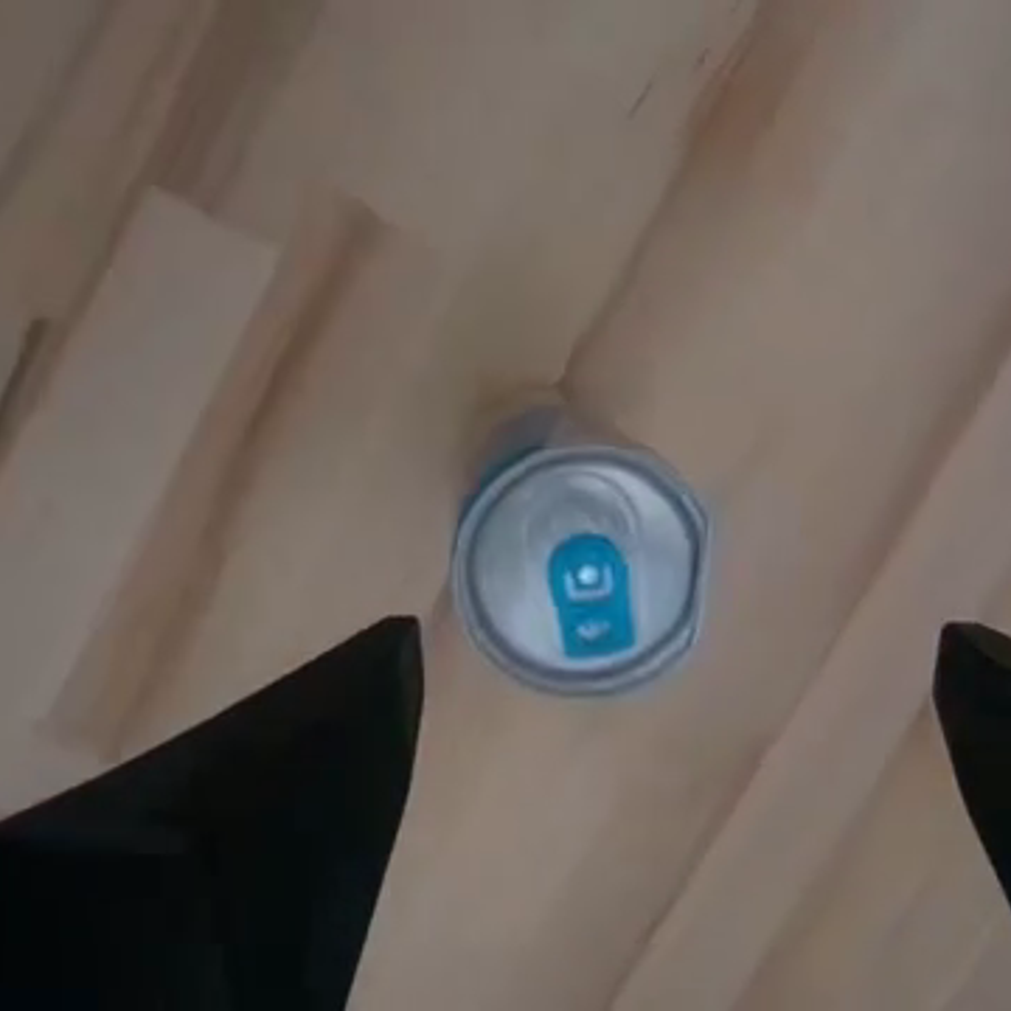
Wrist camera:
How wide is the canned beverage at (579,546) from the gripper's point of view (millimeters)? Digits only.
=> 51
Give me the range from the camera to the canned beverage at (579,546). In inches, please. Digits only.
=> 6.8
